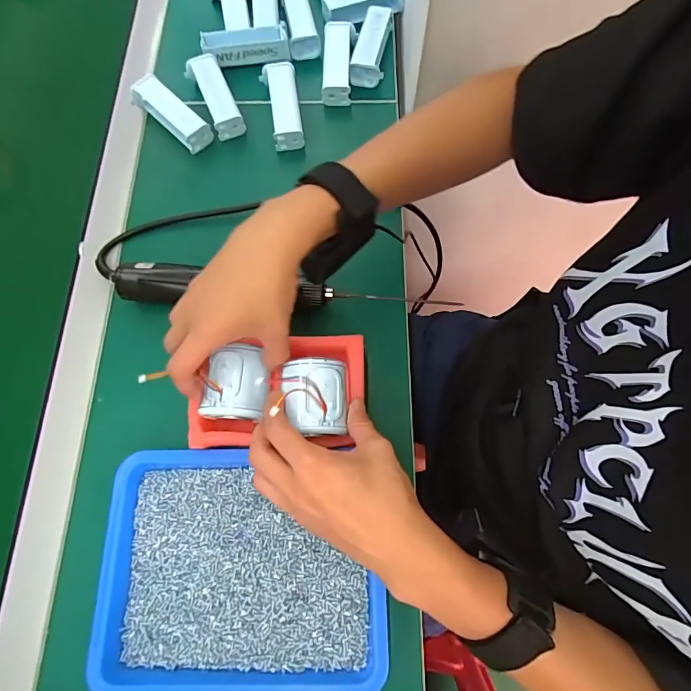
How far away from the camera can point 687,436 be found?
0.759ft

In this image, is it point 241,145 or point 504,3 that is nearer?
point 504,3

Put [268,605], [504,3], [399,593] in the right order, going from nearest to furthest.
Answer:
[399,593], [268,605], [504,3]

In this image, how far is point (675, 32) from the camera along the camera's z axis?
217 millimetres

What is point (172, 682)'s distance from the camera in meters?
0.31

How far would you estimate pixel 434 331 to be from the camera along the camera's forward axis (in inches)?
22.06

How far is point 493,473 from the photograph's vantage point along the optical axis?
402 millimetres

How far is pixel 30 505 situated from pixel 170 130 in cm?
42.9

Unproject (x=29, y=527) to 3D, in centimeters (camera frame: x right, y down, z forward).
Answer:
(-30.7, 17.7, 41.5)

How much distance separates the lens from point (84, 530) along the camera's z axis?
0.45 meters

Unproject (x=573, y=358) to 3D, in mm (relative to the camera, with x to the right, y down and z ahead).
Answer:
(176, 10, 329)

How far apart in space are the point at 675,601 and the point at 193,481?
0.34m

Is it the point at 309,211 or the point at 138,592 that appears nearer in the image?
the point at 309,211

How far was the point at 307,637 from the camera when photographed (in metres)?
0.33

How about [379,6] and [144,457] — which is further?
[379,6]

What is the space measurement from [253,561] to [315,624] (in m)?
0.07

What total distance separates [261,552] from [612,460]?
0.880 ft

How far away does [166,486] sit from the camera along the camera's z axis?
1.192 ft

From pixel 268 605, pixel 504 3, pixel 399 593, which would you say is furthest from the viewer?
pixel 504 3

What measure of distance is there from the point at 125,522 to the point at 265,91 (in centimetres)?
49.2

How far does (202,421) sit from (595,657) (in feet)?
1.02

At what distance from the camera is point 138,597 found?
34.1 cm

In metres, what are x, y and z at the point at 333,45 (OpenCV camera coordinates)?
(-0.015, -0.384, 0.547)
